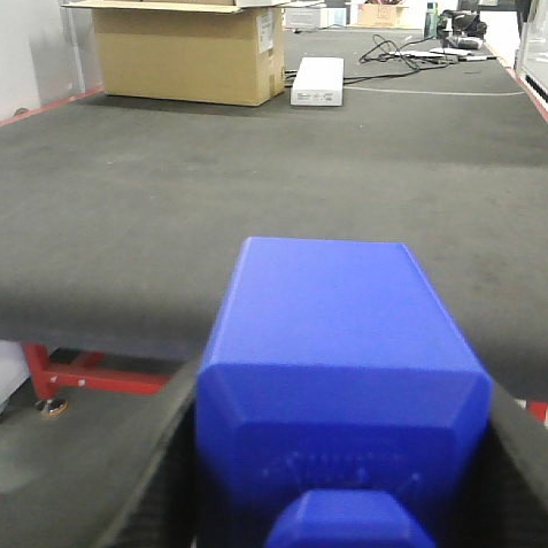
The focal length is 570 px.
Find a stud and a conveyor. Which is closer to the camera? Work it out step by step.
Stud: at (352, 519), depth ≈ 7.6 cm
Conveyor: at (313, 203), depth ≈ 90.1 cm
Compare the depths: 7.6 < 90.1
Answer: stud
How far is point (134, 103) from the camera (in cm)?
151.6
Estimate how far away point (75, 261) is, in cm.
71.6
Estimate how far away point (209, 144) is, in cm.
118.5
